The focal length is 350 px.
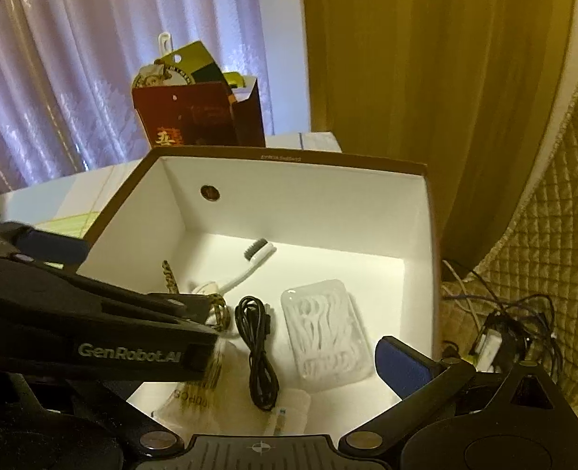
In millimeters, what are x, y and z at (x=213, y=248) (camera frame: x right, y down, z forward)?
(-79, 14, 368)

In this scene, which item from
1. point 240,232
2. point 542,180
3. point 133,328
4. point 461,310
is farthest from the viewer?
point 461,310

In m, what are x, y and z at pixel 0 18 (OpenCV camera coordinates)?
(-1.025, -0.831, 0.777)

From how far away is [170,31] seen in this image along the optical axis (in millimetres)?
1074

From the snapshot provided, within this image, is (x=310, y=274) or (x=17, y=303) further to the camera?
(x=310, y=274)

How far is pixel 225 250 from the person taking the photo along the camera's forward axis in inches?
14.40

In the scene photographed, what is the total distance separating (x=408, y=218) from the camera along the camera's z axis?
0.987 ft

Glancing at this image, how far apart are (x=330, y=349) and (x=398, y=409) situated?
19.8cm

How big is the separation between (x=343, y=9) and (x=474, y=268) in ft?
2.001

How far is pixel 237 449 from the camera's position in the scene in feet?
0.174

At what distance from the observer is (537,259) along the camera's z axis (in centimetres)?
54.8

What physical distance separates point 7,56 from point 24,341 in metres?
1.475

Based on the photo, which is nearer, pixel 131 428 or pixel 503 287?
pixel 131 428

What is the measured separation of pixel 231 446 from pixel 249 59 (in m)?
1.340

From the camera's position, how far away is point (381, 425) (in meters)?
0.062

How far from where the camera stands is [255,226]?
0.357 meters

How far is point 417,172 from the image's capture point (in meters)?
0.267

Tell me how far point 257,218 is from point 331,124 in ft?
0.813

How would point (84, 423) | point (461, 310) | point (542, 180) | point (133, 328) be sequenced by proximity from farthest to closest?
1. point (461, 310)
2. point (542, 180)
3. point (133, 328)
4. point (84, 423)

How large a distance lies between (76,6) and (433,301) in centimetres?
139.6

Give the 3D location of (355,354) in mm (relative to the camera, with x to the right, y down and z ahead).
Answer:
(52, 90, 254)

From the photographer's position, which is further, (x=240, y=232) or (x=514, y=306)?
(x=514, y=306)

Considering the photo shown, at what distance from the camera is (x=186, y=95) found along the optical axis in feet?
0.939
